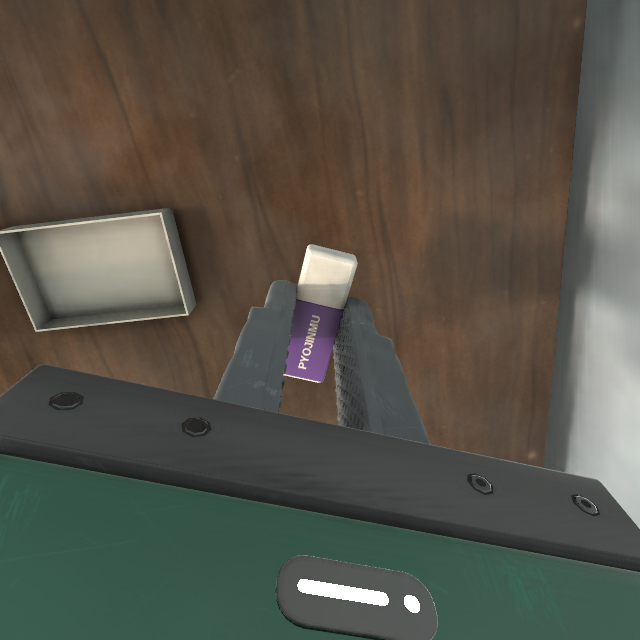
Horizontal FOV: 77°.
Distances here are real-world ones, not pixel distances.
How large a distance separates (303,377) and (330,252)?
60 mm

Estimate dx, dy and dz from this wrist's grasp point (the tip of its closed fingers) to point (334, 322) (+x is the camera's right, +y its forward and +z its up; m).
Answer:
(0.008, -0.008, -0.004)

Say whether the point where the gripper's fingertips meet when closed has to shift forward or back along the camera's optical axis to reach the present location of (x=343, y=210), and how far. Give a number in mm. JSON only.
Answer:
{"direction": "forward", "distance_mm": 42}

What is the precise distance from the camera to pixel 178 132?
211mm

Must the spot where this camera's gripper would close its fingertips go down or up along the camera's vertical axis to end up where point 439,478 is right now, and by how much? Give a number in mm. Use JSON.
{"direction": "down", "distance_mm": 31}

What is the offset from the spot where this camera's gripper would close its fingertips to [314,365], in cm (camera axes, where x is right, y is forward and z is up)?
(-0.1, 0.1, -2.4)

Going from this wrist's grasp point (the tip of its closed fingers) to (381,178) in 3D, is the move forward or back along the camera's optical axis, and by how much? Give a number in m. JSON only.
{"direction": "forward", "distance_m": 0.036}

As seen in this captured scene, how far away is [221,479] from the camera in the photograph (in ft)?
0.19

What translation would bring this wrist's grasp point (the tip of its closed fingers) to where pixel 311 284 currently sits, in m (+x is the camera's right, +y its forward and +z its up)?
(-0.002, -0.015, 0.012)

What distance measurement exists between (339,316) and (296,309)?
19mm

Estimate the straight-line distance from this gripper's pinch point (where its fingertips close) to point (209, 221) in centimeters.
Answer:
9.2

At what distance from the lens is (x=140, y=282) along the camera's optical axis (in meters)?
0.24

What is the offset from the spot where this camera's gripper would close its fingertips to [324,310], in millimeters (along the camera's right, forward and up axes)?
(4, -10, 1)

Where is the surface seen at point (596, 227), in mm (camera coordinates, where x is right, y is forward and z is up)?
(163, 238, 55)

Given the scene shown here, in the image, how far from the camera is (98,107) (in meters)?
0.21

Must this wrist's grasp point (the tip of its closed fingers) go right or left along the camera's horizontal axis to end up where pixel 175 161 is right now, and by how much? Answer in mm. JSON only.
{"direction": "left", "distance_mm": 76}

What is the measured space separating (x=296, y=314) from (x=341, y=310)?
0.065ft

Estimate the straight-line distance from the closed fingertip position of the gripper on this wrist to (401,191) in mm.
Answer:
92

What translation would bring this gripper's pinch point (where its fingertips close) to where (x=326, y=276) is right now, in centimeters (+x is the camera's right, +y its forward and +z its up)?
(0.5, -1.6, 1.5)

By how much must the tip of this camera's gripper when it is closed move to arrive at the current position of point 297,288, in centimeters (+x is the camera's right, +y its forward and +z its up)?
(-0.8, -1.2, 1.0)
